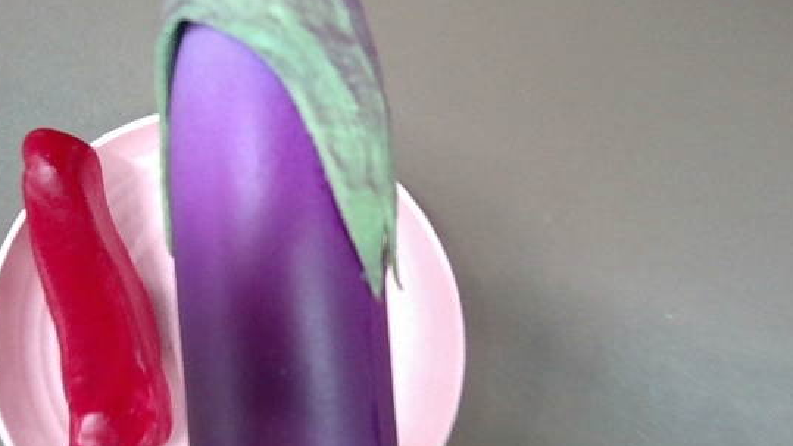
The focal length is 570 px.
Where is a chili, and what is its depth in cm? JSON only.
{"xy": [99, 320], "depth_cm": 21.7}
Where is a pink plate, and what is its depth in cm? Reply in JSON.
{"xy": [430, 334], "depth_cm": 24.5}
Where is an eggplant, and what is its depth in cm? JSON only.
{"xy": [281, 379], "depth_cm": 9.2}
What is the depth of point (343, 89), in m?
0.089
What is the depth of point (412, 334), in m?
0.248
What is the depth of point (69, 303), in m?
0.213
